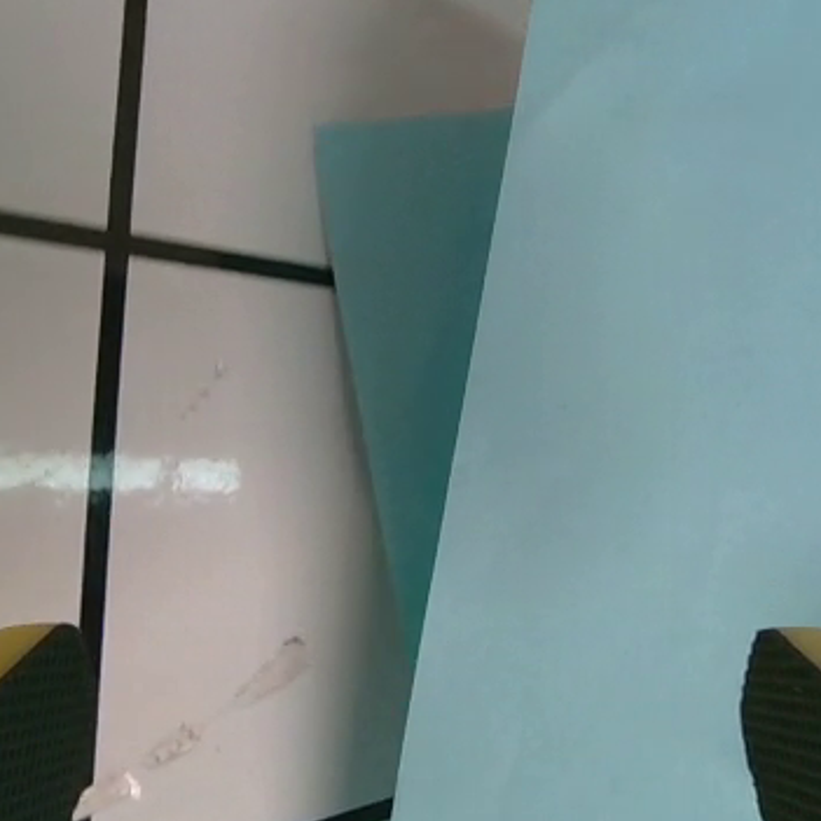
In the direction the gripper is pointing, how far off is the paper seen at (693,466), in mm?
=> 59
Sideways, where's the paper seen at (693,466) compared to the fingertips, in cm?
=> 5 to the right
